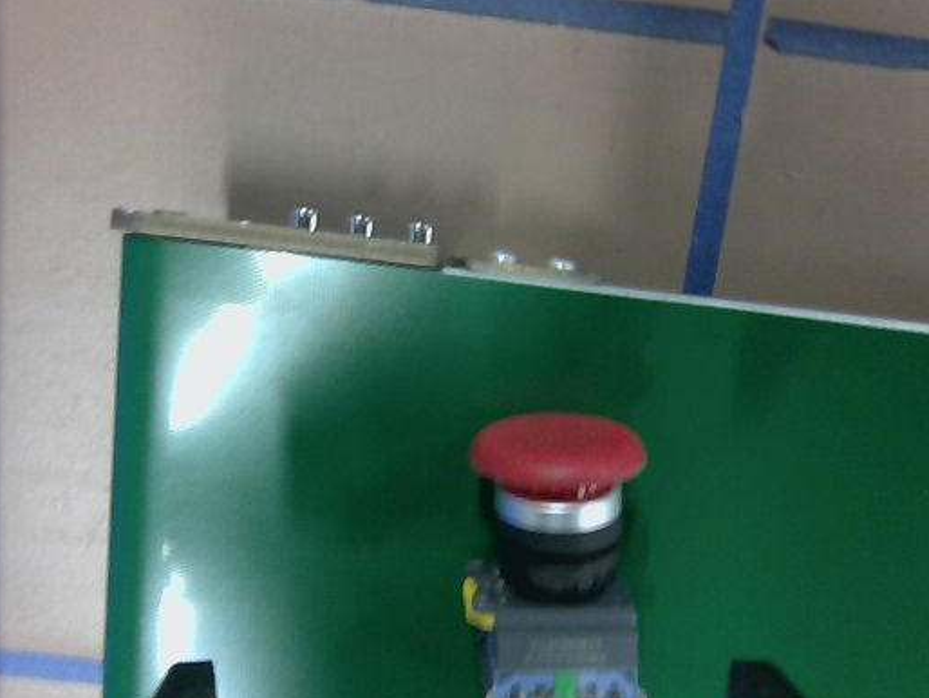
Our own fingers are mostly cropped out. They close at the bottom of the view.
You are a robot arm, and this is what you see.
Prompt: What side-to-side motion aligns the claw with the red button?
Response: right 19 millimetres

Prompt: Would the gripper still be short of the red button after advancing 90 millimetres in the direction it points?
Response: no

Prompt: In the wrist cam, what up/down offset separates the end effector's pointing axis from the red button?
Response: up 33 millimetres

